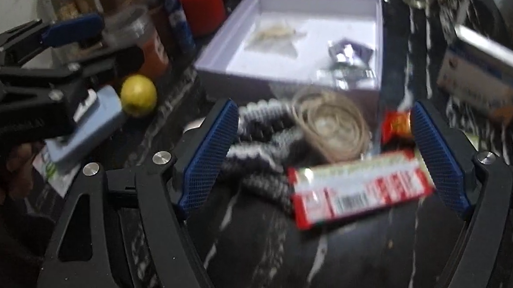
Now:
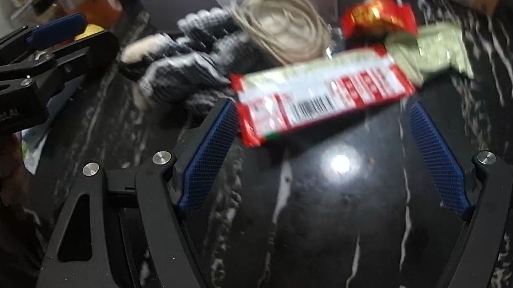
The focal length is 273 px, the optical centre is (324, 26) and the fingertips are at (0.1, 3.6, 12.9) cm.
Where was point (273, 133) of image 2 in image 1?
[320, 220]
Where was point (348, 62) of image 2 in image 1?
[383, 164]
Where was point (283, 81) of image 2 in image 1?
[330, 178]
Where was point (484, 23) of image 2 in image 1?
[498, 133]
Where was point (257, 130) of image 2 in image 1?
[307, 217]
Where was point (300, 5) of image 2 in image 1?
[349, 112]
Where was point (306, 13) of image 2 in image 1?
[354, 118]
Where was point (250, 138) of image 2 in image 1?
[302, 222]
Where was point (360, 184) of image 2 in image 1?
[379, 259]
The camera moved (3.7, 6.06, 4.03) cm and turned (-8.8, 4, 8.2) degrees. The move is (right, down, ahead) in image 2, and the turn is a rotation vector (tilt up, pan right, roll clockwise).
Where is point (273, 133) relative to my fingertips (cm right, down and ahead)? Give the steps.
In image 1: (320, 220)
Lens distortion: too large to triangulate
Estimated depth ≈ 16.5 cm
Right of the camera ≈ -3.3 cm
Down from the camera ≈ 6.9 cm
From the fingertips = (right, down, depth) - fingertips = (-3.3, 6.9, 16.5) - (0.1, 3.6, 12.9) = (-3.4, 3.3, 3.6) cm
Would the fingertips close on that exact spot? no
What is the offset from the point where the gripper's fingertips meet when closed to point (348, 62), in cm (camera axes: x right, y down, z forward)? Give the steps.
In image 1: (383, 164)
Lens distortion: too large to triangulate
Estimated depth ≈ 22.2 cm
Right of the camera = (x - centre x) × depth / focal length = (348 - 324) × 22.2 / 273 = 2.0 cm
Down from the camera = (y - centre y) × depth / focal length = (62 - 26) × 22.2 / 273 = 2.9 cm
From the fingertips = (right, down, depth) - fingertips = (2.0, 2.9, 22.2) - (0.1, 3.6, 12.9) = (1.9, -0.7, 9.3) cm
Would the fingertips close on that exact spot? no
